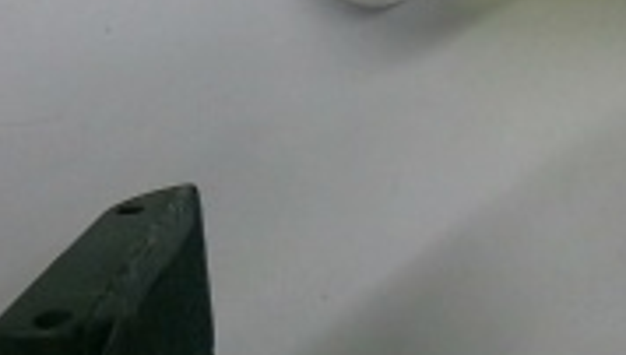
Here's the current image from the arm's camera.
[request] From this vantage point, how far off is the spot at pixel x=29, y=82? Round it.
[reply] Estimated at 16 cm.
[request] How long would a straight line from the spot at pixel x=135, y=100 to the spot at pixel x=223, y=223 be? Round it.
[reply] My estimate is 3 cm.
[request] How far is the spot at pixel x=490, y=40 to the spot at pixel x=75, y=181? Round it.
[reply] That's roughly 9 cm.
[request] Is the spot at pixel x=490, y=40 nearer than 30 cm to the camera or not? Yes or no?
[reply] Yes
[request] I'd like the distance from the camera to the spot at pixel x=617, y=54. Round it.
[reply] Its depth is about 15 cm.
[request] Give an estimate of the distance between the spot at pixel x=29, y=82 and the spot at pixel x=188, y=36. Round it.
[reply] Around 3 cm, point to point.
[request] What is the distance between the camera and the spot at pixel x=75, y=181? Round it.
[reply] Looks like 15 cm.
